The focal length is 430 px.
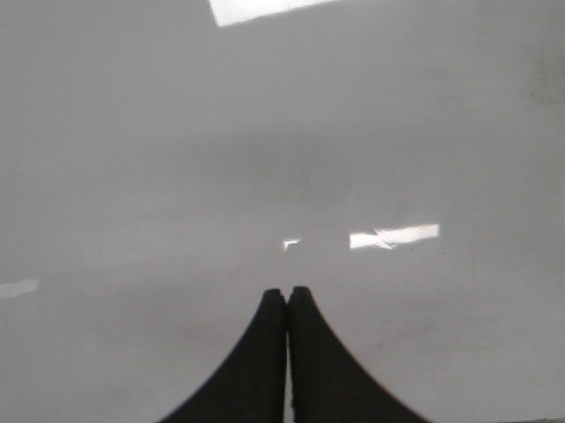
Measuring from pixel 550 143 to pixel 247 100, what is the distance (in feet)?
0.48

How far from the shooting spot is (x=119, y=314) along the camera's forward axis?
23.5 cm

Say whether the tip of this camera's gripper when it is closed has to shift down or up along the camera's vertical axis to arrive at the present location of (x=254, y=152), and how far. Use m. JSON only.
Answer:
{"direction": "up", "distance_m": 0.057}

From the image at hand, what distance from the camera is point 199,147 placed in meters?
0.23

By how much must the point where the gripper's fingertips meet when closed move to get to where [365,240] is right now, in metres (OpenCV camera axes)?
(0.039, -0.013, 0.100)

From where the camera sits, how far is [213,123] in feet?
0.73

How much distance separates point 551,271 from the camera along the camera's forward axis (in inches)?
8.15

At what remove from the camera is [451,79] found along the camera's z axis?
208 mm

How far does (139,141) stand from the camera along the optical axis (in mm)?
229

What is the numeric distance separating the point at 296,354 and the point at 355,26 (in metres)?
0.18

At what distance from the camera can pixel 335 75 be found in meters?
0.21

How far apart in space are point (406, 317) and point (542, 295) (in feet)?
0.21

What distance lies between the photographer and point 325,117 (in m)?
0.22

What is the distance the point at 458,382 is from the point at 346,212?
0.10 meters

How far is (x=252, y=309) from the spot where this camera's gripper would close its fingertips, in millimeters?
113

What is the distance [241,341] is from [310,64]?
162 mm

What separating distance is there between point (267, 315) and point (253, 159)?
13.5 cm

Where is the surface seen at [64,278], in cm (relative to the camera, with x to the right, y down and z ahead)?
(-12.1, 4.2, 23.8)

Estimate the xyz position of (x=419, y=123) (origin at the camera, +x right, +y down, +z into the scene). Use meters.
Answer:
(0.065, -0.038, 0.211)

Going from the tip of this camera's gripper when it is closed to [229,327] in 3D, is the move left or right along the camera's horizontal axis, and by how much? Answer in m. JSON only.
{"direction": "left", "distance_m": 0.030}

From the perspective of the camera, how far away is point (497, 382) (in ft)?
0.69

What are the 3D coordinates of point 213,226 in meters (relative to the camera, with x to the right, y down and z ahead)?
(-0.038, 0.013, 0.227)
